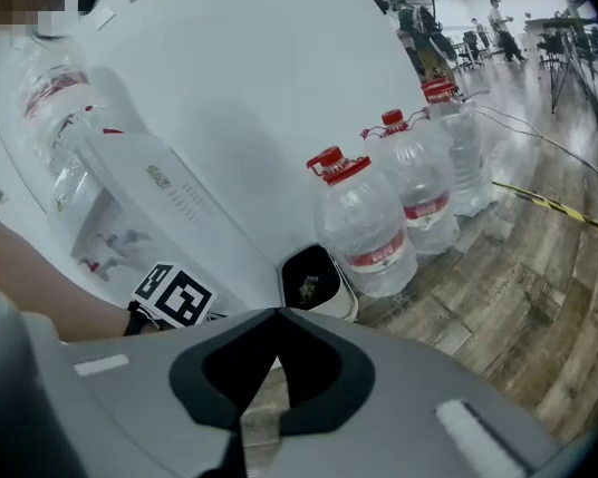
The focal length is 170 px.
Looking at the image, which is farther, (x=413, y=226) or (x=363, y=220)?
(x=413, y=226)

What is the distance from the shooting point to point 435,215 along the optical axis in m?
0.477

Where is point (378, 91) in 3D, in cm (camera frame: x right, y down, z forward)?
(31.0, -53.1, 47.1)

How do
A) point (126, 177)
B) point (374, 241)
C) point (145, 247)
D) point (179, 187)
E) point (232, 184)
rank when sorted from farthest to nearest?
1. point (232, 184)
2. point (374, 241)
3. point (179, 187)
4. point (145, 247)
5. point (126, 177)

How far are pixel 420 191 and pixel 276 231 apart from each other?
48.9 cm

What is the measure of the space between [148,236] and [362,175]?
17.86 inches

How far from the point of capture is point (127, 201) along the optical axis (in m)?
0.186

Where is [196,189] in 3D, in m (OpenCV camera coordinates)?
(-0.292, -0.140, 0.422)

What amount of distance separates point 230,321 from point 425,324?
1.960ft

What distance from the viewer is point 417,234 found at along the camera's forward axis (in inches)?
21.38

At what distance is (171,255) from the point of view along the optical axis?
250 millimetres

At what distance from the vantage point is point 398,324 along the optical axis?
0.486m

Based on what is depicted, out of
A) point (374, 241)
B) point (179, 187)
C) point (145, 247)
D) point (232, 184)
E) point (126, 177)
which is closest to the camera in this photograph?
point (126, 177)

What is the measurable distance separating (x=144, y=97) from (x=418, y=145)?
822 millimetres

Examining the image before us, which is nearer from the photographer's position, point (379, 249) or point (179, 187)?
point (179, 187)

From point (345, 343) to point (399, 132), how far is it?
0.555 meters

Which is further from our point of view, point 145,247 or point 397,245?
point 397,245

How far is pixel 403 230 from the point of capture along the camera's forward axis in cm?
45.3

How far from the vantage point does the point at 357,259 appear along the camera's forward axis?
47.6 cm

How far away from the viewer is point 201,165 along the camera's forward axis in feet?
1.442

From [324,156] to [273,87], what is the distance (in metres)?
0.282

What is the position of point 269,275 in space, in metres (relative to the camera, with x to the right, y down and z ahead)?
(-0.101, 0.129, 0.578)

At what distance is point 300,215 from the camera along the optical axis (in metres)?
0.608
